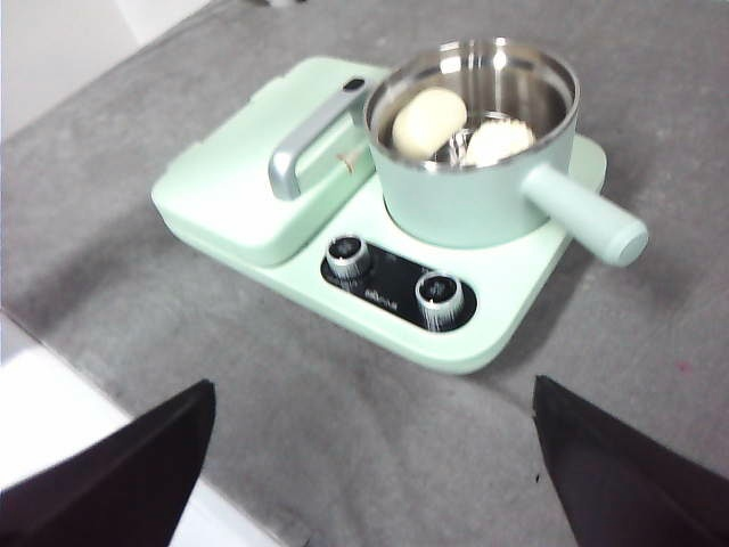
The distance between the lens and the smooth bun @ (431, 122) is 41 cm.
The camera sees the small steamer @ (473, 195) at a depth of 36 cm.
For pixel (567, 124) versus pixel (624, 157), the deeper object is pixel (624, 157).
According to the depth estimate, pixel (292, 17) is 86 cm from the camera.
